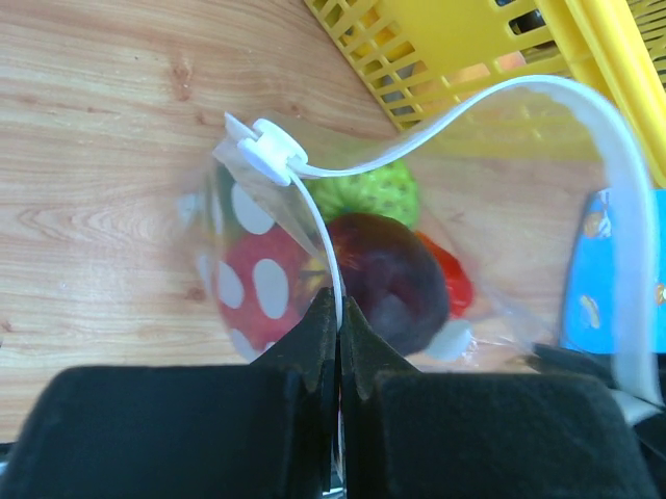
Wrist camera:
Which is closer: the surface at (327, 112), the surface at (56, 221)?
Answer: the surface at (56, 221)
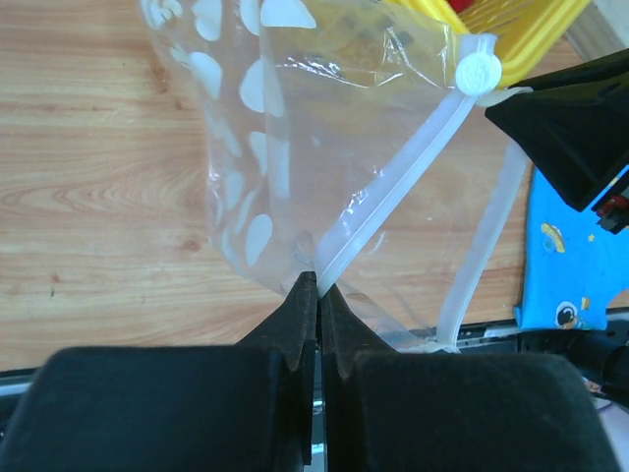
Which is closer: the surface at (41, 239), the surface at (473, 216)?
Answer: the surface at (41, 239)
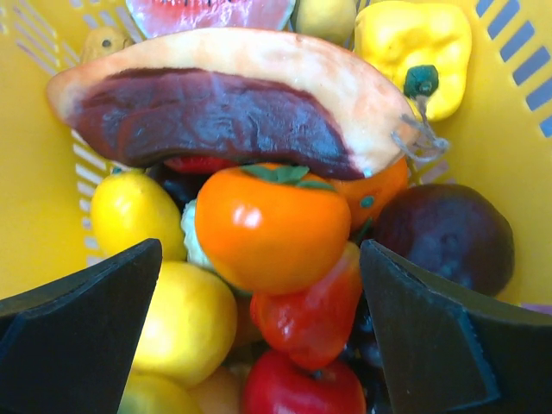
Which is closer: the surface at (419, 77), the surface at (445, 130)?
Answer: the surface at (419, 77)
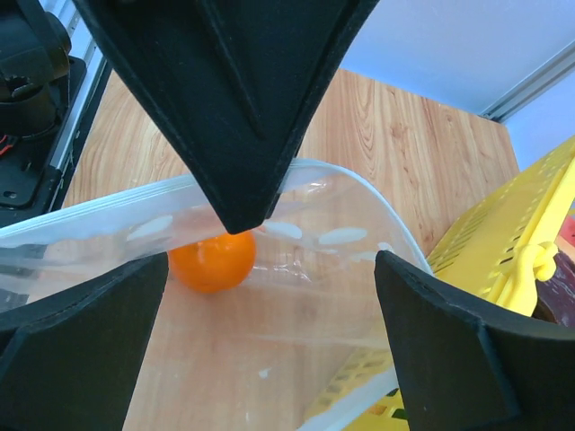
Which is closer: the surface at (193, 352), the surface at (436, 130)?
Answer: the surface at (193, 352)
